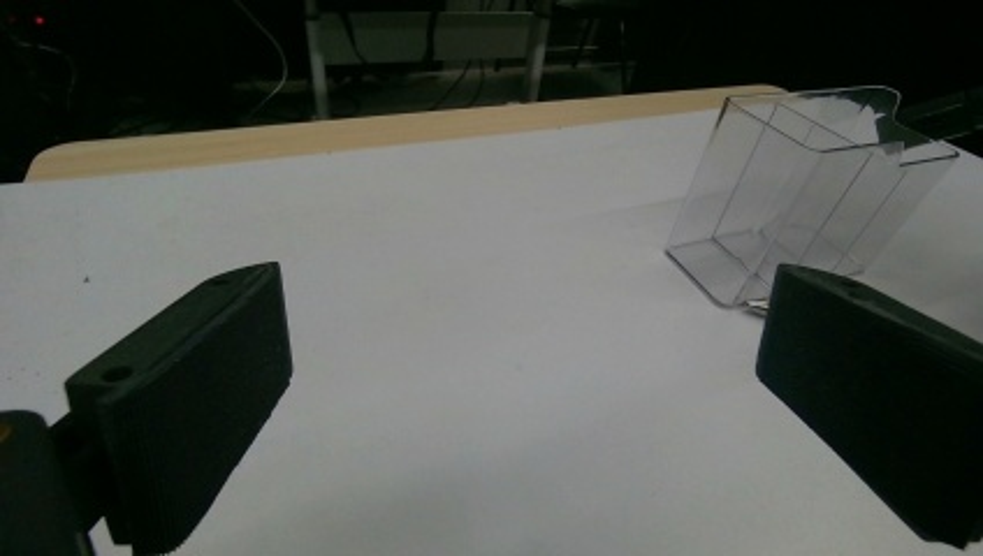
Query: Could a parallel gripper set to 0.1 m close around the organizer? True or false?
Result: false
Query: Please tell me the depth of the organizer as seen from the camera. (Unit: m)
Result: about 0.236 m
